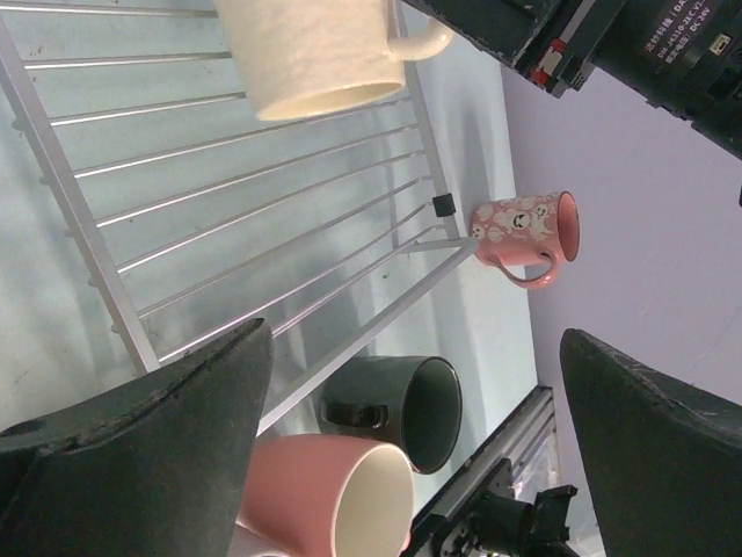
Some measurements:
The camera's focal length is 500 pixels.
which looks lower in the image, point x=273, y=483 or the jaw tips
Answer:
point x=273, y=483
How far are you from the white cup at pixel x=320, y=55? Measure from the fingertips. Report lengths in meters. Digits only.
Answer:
0.168
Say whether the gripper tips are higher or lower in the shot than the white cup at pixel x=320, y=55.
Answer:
lower
